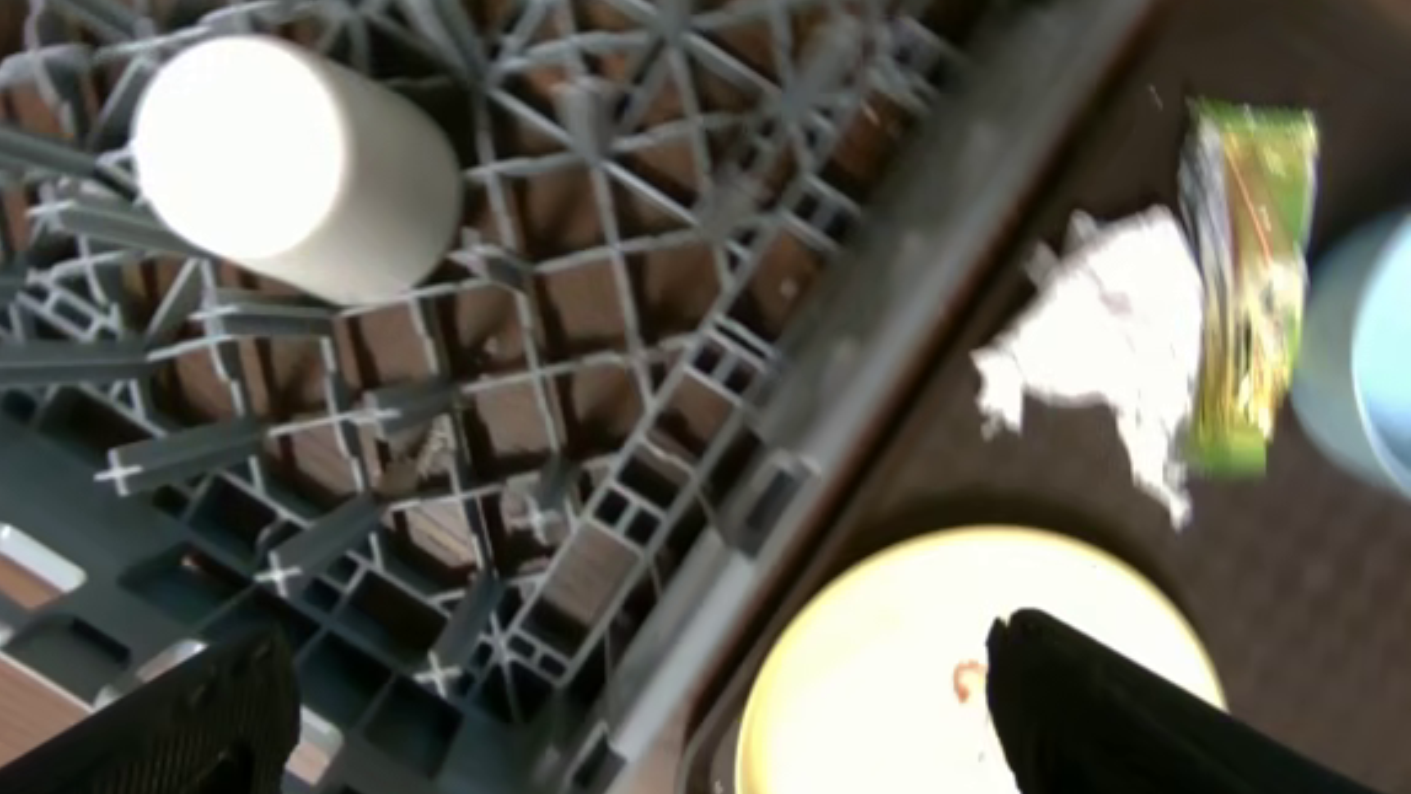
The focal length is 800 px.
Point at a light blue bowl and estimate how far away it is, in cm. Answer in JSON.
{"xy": [1353, 367], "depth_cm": 27.4}
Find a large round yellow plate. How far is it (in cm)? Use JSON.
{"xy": [866, 736], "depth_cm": 31.3}
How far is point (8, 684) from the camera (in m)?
0.32
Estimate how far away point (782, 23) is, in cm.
29.2
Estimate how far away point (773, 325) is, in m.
0.31
